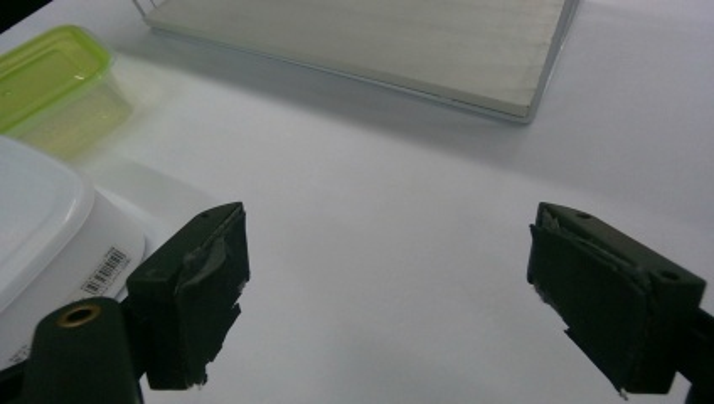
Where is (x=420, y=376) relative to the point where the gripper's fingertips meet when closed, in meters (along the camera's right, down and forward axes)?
(0.022, 0.078, 0.063)

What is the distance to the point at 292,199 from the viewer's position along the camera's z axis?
24.2cm

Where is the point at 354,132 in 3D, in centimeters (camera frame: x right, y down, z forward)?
(-0.1, -5.0, 26.6)

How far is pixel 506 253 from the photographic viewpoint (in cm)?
20.2

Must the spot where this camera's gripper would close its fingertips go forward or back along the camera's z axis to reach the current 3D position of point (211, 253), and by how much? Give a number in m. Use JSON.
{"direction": "back", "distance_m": 0.034}

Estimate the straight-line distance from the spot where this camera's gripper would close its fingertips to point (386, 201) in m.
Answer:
0.12

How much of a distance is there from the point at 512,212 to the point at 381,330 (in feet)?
0.34

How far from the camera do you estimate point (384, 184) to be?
0.24 meters

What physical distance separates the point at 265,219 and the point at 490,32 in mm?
219

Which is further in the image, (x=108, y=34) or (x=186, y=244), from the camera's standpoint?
(x=108, y=34)

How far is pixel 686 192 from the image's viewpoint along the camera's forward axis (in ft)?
0.67

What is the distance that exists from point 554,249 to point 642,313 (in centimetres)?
2.4

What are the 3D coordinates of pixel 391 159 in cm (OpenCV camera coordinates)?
(2.4, -2.9, 24.8)

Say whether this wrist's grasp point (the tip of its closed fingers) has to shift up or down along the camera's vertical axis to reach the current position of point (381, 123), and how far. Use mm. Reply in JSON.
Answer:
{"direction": "up", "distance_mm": 63}

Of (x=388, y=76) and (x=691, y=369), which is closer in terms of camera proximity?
(x=691, y=369)

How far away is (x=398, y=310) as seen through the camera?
19.4 centimetres

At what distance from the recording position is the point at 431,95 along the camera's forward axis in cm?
26.5

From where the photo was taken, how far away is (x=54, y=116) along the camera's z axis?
10.98 inches

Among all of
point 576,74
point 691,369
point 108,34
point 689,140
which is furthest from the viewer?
point 108,34

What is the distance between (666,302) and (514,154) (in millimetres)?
186

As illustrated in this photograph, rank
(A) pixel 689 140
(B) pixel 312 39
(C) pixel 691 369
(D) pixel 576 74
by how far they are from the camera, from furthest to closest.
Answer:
(B) pixel 312 39 → (D) pixel 576 74 → (A) pixel 689 140 → (C) pixel 691 369

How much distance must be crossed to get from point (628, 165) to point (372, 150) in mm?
157

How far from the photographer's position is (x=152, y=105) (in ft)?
1.05

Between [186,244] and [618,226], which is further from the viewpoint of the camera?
[618,226]

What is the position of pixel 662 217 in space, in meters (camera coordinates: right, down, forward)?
(0.168, 0.009, 0.199)

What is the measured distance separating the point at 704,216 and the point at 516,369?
13.6 cm

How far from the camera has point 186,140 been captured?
28.8 centimetres
